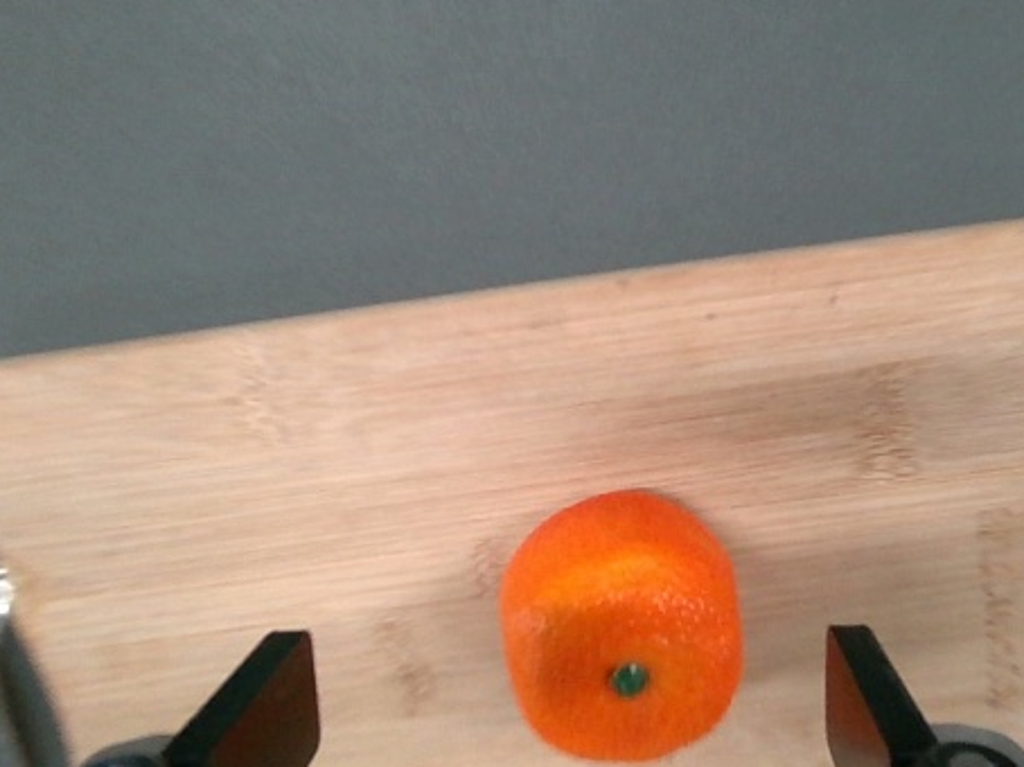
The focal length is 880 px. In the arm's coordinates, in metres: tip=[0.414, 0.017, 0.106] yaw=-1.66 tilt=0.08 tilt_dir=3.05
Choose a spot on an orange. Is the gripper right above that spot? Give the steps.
Orange: pixel (619, 592)
Where the gripper would land: (588, 562)
Gap right in the image: about 0.008 m
Gap up in the image: about -0.005 m
Image right, in the arm's axes = (cos(yaw), sin(yaw)) = (cos(-1.66), sin(-1.66)) = (-0.089, -0.996)
Image up, in the arm's axes = (-sin(yaw), cos(yaw)) = (0.996, -0.089)
Move = gap right * image right + gap up * image up = 0.008 * (-0.089, -0.996) + (-0.005) * (0.996, -0.089) = (-0.006, -0.008) m
Target = tip + move = (0.414, 0.017) + (-0.006, -0.008) = (0.408, 0.009) m
Distance to move = sqrt((-0.006)^2 + (-0.008)^2) = 0.010 m
Lined up (within 0.02 m)? 0.010 < 0.02, so yes
